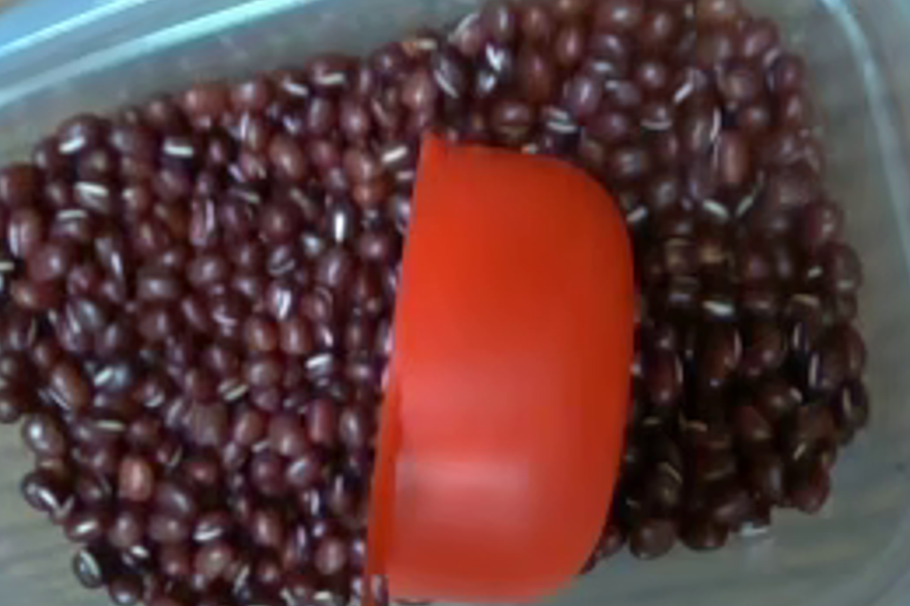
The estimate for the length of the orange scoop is 5.6 centimetres.
